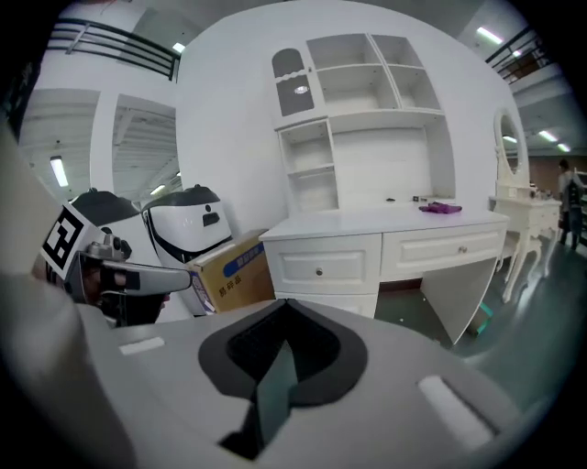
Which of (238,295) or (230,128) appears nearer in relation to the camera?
(238,295)

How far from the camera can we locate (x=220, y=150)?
103.0cm

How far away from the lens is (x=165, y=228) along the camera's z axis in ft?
2.091

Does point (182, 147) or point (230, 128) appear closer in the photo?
point (230, 128)

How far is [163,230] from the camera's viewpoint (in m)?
0.636

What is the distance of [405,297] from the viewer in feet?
2.844

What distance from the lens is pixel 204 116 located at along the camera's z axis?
979mm

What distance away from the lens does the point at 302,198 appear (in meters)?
0.960

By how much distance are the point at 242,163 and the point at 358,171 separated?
862 mm

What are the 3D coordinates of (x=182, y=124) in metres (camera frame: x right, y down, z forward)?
(-1.242, -1.241, 1.084)

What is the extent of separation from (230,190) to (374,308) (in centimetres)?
124.8

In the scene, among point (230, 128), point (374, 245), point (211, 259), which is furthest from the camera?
point (230, 128)

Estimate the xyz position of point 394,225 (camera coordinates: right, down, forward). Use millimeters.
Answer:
(296, -20, 345)

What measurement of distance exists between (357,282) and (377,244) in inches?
5.69

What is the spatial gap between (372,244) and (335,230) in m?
0.118

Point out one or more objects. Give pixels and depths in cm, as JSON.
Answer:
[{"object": "drawer fronts", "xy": [318, 267], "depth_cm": 43.9}]

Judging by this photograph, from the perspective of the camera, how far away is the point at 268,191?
39.66 inches

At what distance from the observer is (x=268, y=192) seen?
1.010 m
